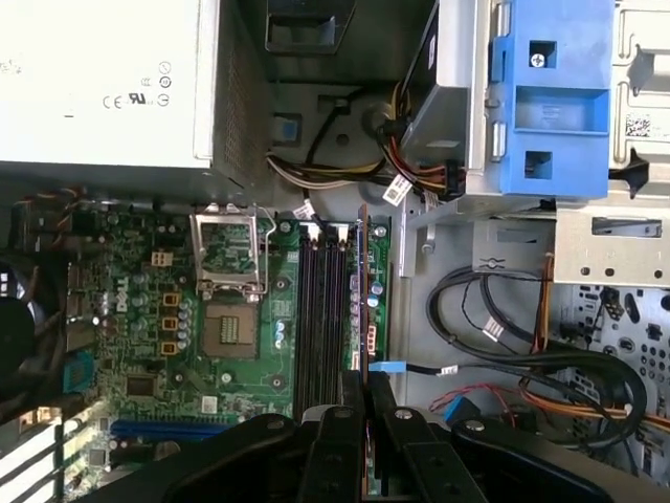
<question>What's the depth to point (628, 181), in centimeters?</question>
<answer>Somewhere near 16.8 centimeters.</answer>
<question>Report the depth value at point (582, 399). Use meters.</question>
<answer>I'd say 0.249 meters.</answer>
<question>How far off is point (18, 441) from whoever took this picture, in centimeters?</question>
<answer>That's 27.4 centimeters.</answer>
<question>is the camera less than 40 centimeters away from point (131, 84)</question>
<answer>Yes.</answer>
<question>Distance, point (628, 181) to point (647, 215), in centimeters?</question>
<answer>Close to 1.6 centimeters.</answer>
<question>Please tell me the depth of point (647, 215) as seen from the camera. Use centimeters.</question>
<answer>I'd estimate 16.8 centimeters.</answer>
